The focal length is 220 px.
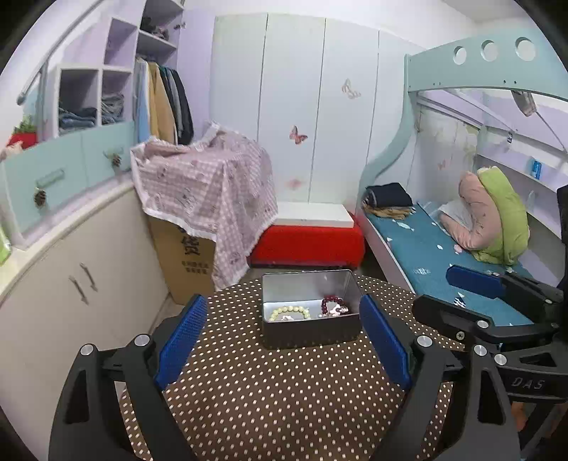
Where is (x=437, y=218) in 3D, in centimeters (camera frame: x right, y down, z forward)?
(116.2, -14.8, 137.9)

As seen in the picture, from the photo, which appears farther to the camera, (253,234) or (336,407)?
(253,234)

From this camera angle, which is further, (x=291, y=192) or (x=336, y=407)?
(x=291, y=192)

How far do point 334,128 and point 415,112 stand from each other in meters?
0.68

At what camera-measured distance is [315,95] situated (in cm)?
126.6

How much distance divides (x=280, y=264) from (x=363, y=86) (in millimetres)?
1426

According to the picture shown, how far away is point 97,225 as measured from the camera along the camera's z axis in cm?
59.3

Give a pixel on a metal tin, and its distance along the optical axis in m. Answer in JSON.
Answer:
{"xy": [308, 309], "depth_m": 0.351}

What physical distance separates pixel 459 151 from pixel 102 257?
2.48 meters

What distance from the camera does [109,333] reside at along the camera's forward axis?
2.020ft

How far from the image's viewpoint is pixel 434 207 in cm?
147.7

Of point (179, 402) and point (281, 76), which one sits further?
point (281, 76)

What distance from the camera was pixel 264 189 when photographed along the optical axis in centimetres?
132.5

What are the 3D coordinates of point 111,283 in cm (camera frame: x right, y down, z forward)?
(-70.3, 18.3, 67.3)

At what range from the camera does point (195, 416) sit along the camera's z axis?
185 millimetres

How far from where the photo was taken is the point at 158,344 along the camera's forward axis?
72mm

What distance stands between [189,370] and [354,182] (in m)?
1.61

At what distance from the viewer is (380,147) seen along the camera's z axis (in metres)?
1.43

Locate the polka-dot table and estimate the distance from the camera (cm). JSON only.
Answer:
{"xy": [284, 390], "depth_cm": 23.2}
